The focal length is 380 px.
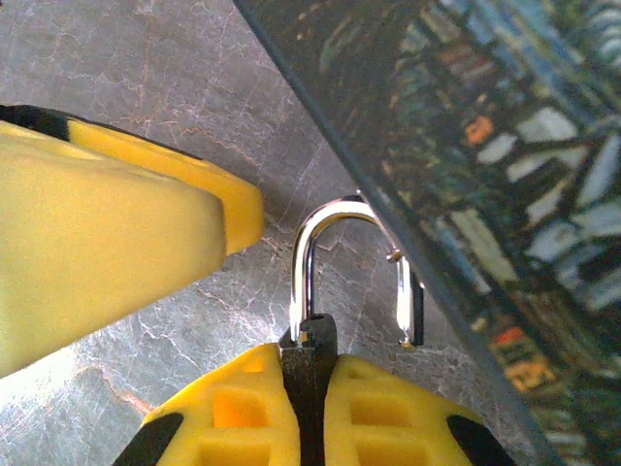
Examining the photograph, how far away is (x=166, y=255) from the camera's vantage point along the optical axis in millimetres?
64

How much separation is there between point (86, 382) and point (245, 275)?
9.7cm

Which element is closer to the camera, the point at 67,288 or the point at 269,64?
the point at 67,288

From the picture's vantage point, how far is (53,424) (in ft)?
0.571

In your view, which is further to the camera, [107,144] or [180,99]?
[180,99]

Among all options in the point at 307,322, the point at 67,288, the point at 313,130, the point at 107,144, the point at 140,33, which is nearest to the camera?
the point at 67,288

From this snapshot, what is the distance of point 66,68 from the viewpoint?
0.192 m

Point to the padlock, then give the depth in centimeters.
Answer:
[303,282], 7.8 centimeters

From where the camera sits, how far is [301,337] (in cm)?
7.8

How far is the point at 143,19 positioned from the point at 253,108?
3.15 inches

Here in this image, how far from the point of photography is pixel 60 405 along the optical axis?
17.3 cm

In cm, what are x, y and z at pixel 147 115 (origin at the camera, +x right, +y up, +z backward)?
(-7.3, 5.0, -16.4)

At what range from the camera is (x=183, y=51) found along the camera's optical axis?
15.9 cm

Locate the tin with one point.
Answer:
(505, 194)

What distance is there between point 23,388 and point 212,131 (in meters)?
0.160

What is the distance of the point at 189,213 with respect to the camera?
0.215 feet

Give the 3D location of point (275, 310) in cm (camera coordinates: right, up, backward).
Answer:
(-1.4, -2.8, -13.1)

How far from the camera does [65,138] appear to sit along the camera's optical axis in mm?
109

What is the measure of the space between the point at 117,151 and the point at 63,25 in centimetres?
14.4
